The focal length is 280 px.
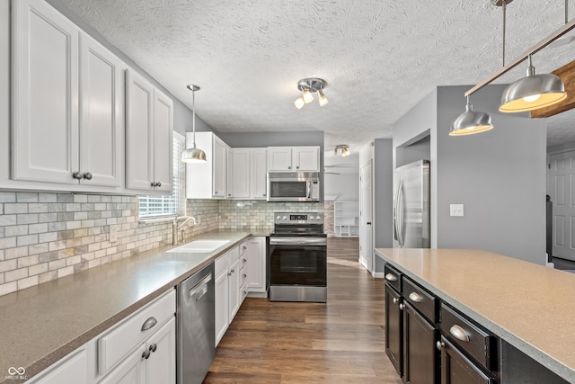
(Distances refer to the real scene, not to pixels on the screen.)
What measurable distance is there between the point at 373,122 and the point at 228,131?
2.26 m

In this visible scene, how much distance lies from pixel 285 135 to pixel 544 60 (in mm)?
3101

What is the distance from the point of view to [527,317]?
3.31ft

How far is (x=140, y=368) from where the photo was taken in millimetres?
1262

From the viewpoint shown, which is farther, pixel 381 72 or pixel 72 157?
pixel 381 72

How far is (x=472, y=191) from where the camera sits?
8.93 feet

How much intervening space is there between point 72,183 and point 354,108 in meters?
2.97

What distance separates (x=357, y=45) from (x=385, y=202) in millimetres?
3552

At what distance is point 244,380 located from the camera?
6.88ft

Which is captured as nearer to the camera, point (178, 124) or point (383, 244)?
point (178, 124)

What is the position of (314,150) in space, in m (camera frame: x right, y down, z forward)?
(0.40, -0.62, 4.11)

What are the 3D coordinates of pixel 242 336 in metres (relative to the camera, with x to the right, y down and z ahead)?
(-0.46, 1.45, 2.76)

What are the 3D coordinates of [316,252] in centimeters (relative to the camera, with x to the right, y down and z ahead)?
(40, 82, 373)

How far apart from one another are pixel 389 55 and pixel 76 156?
215cm

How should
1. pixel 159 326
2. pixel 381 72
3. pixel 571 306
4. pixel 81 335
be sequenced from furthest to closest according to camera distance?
pixel 381 72, pixel 159 326, pixel 571 306, pixel 81 335

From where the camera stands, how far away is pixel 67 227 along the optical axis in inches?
62.9

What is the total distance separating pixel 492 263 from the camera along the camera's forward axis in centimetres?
185

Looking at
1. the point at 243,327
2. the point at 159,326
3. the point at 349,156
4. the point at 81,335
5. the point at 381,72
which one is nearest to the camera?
the point at 81,335

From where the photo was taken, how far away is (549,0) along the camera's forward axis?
1.53 m

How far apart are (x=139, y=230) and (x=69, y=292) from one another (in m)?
1.06

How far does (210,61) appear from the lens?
221 cm

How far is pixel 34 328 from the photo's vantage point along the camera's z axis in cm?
94
